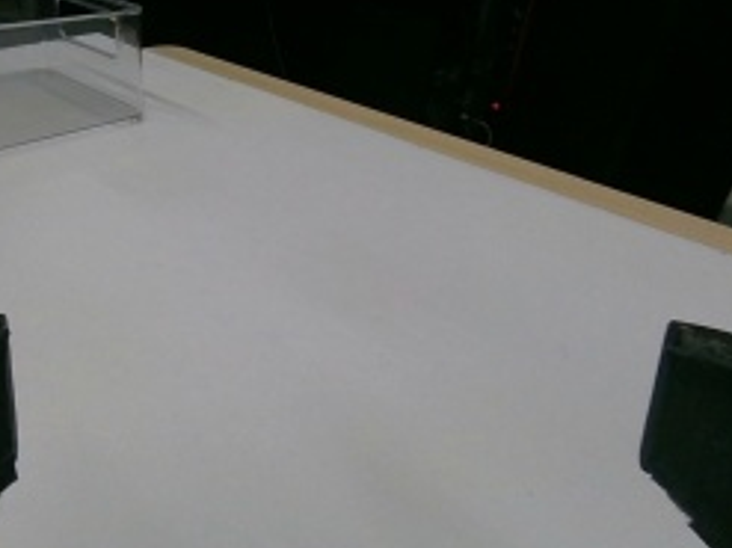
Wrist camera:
The estimated depth of point x=457, y=484 from the camera is 0.219m.
Measured in 3D, the distance from point x=87, y=87 to point x=164, y=167 is 0.086m.
As for point x=294, y=519 and point x=721, y=199, the farther away is point x=721, y=199.
Between point x=87, y=87 and point x=10, y=522, the one closer to the camera is point x=10, y=522.
In this image, the depth of point x=164, y=167 is roughly 0.396m.
The distance between the lens and point x=629, y=244 is 0.389m.
